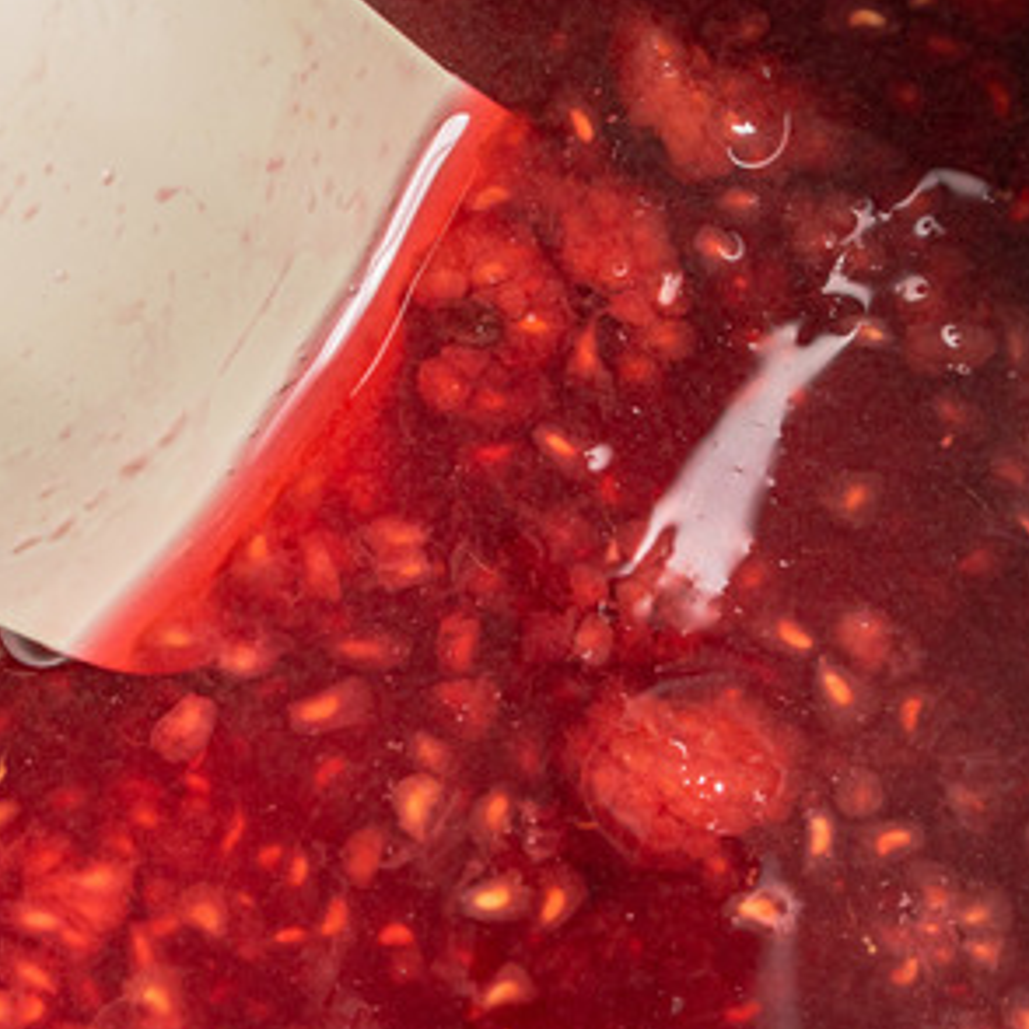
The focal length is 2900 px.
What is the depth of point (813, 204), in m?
0.243
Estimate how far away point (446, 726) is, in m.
0.238
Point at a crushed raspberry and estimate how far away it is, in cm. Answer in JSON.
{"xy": [684, 768], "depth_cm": 23.4}
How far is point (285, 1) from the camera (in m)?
0.223
